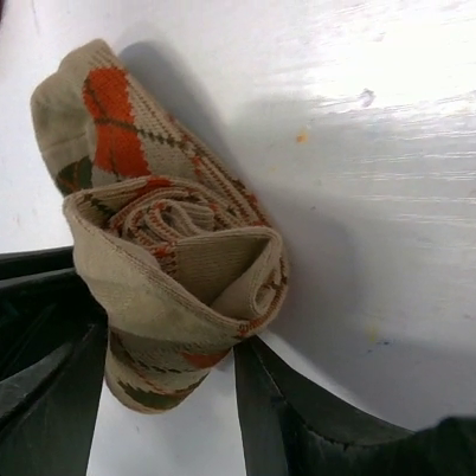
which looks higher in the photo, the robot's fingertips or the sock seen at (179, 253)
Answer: The sock seen at (179, 253).
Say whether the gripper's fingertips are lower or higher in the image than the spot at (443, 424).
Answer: Higher.
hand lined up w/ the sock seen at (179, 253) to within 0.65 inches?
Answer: No.
